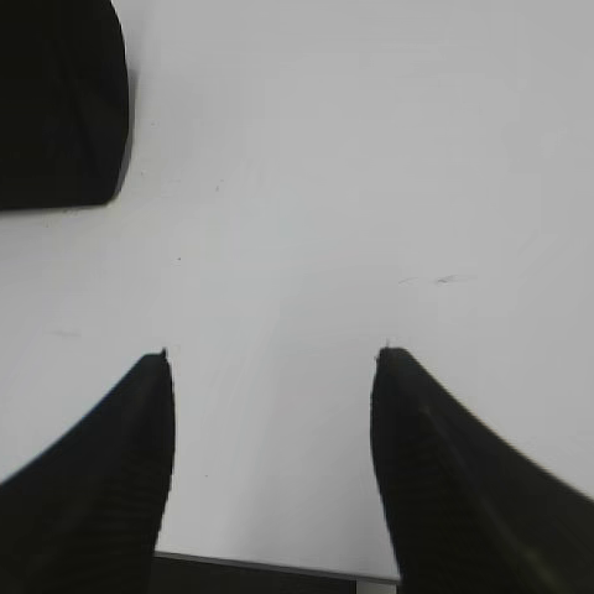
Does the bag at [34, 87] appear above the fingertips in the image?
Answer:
yes
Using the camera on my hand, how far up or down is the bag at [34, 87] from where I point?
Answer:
up: 26 millimeters
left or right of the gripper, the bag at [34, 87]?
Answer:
left
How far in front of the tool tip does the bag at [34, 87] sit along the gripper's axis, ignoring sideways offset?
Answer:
270 millimeters
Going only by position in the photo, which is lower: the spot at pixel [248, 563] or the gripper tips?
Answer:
the spot at pixel [248, 563]
